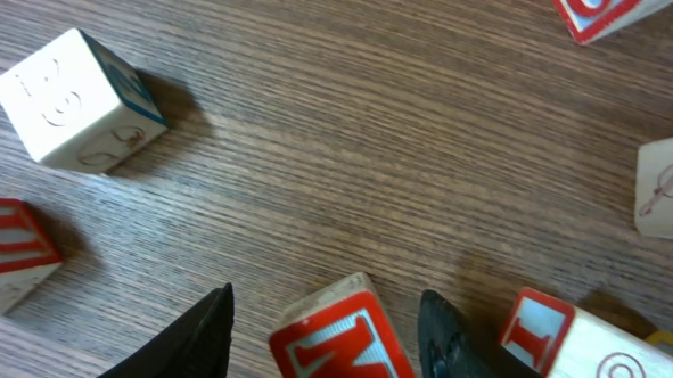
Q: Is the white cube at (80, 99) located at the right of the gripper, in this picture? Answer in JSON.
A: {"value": false}
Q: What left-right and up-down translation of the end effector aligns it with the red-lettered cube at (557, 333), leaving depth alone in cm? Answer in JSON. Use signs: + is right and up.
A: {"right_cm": 5.8, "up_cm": -0.4}
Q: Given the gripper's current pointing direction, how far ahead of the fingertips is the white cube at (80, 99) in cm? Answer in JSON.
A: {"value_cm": 3.1}
